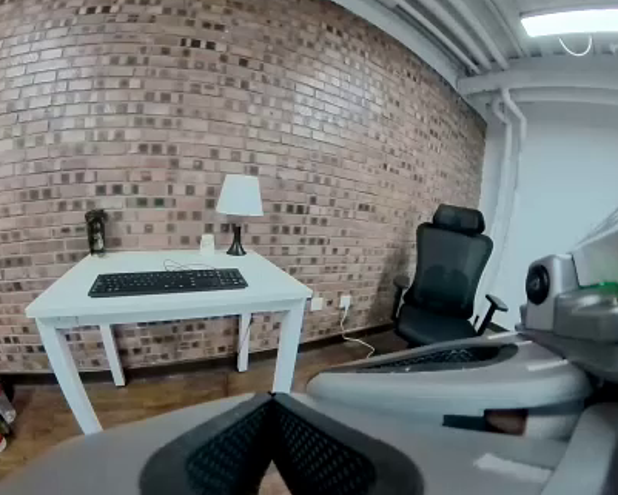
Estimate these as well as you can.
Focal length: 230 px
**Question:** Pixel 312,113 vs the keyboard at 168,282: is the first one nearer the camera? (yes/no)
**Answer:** No

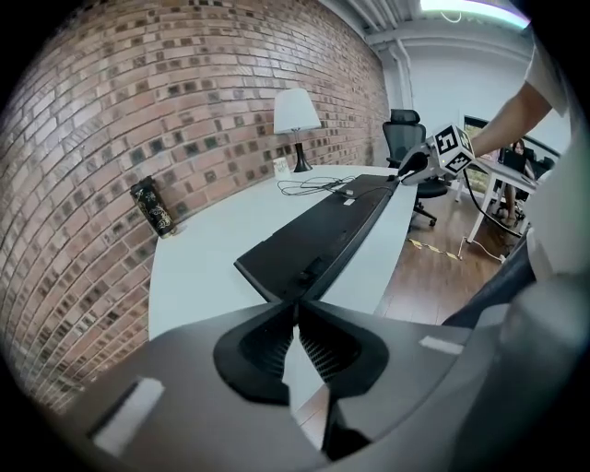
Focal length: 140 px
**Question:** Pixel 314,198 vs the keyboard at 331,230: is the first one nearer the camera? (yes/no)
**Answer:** No

